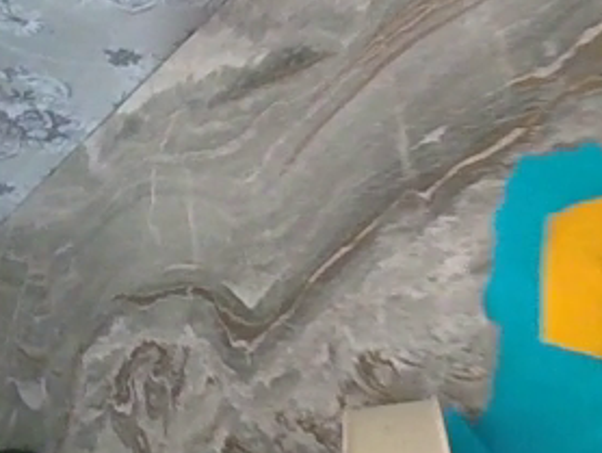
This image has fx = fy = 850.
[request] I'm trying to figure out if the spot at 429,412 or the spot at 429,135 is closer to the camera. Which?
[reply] spot at 429,412
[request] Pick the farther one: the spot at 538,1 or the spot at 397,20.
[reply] spot at 397,20
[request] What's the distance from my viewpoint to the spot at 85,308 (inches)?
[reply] 14.8
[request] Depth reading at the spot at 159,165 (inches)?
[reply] 13.9
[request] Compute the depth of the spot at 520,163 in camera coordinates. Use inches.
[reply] 8.3
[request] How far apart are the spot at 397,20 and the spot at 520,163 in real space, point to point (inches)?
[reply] 2.9
